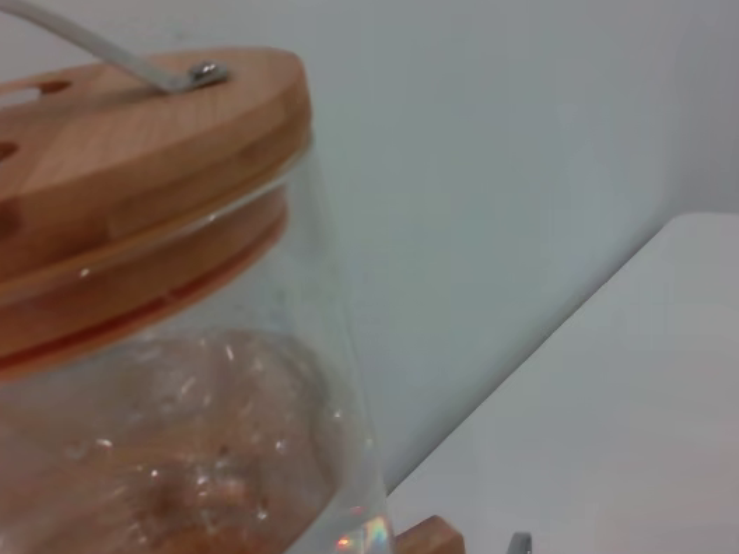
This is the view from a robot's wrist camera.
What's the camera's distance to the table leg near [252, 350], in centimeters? Can't see any table leg.
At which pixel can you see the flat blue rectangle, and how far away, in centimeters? Not in view.
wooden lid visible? Yes.
